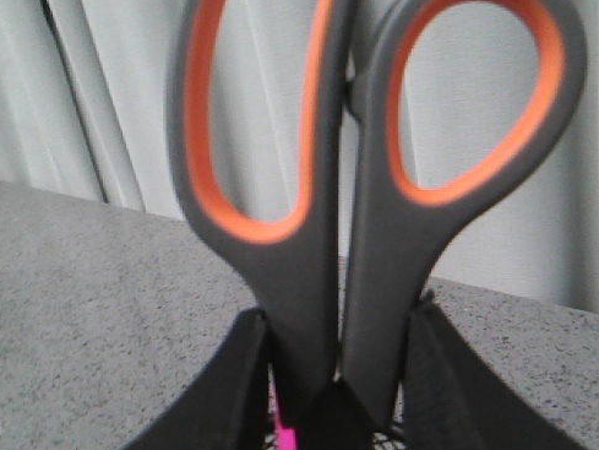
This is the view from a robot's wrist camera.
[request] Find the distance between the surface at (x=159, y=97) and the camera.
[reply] Close to 52.3 cm.
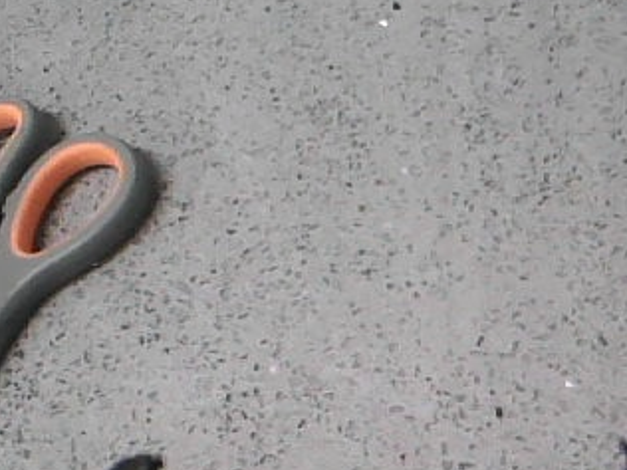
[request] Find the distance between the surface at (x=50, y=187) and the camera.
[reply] Close to 31.8 cm.
